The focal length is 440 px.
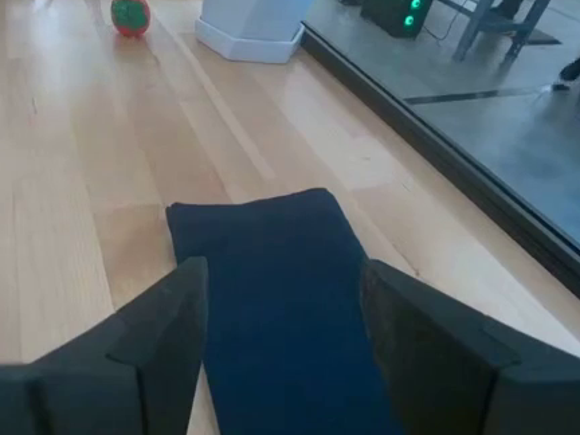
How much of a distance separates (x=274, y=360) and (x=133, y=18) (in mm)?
419

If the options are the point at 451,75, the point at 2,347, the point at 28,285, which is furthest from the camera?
the point at 451,75

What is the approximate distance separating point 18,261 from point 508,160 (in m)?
2.25

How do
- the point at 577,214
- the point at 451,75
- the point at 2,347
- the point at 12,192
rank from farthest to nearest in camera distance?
1. the point at 451,75
2. the point at 577,214
3. the point at 12,192
4. the point at 2,347

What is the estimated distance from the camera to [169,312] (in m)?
0.08

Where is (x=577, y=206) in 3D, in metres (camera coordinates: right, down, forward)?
(1.196, -0.048, 1.966)

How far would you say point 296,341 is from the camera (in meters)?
0.22

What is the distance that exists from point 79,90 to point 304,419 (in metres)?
0.34

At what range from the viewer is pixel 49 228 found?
254 millimetres

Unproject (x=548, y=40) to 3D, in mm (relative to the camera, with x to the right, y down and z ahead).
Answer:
(2061, -1419, 3746)

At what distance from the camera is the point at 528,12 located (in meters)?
3.15

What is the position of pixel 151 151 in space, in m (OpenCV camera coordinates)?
(-0.110, -0.052, 0.335)

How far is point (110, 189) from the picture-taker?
0.29 metres

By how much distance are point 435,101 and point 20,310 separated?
2.54m

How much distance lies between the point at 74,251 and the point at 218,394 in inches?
4.82

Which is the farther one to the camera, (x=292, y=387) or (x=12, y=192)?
(x=12, y=192)

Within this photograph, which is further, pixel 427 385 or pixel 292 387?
pixel 292 387

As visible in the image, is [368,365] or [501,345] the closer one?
[501,345]

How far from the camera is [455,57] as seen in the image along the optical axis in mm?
3079

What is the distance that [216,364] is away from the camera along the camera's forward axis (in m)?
0.20

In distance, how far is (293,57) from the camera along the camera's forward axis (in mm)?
535

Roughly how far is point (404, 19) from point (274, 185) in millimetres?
3229

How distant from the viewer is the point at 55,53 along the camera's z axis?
0.42 m
